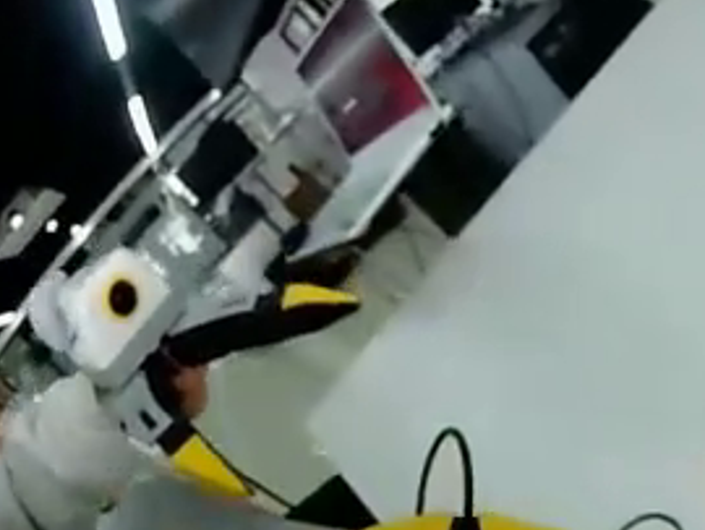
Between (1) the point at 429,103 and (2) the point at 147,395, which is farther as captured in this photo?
(1) the point at 429,103

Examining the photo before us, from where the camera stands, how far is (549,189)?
0.604 meters

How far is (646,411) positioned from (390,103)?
0.675 m

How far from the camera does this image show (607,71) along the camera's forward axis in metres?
0.756

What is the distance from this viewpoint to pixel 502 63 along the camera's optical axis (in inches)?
86.17

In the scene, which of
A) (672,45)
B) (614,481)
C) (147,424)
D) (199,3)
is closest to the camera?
(614,481)

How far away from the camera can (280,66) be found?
211.44 inches

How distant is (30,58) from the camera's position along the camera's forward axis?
3138 millimetres

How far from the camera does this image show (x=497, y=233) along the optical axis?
2.066 feet

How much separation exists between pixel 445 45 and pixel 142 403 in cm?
280.7

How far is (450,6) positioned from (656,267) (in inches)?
108.44

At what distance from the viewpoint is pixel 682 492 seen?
8.65 inches

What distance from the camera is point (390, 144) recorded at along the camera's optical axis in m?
0.885

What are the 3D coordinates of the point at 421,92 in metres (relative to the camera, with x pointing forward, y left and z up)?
(0.766, -0.095, 0.249)

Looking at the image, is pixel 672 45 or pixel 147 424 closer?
pixel 147 424

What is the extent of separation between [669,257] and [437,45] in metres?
2.673

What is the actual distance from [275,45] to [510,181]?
526.1cm

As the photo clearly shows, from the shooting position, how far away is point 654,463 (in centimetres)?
24.8

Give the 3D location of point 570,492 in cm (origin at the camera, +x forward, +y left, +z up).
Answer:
(28.0, -12.0, -13.3)

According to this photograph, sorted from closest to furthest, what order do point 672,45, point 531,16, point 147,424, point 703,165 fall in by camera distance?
1. point 147,424
2. point 703,165
3. point 672,45
4. point 531,16

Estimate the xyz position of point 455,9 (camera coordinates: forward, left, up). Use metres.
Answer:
(2.720, -0.517, 1.388)

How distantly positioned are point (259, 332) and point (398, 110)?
59.2 cm

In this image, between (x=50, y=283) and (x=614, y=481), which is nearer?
(x=614, y=481)
